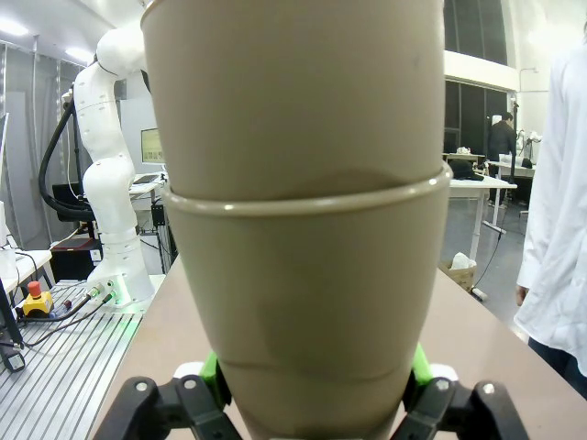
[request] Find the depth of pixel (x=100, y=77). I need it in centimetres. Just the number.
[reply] 68.8
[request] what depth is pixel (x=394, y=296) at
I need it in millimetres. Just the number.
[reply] 68
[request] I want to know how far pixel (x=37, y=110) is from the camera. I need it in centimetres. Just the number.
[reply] 310.1
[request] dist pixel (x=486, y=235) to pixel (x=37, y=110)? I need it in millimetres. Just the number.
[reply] 5847
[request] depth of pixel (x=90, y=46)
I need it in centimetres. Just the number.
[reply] 340.2
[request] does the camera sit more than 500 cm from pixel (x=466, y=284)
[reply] Nope.
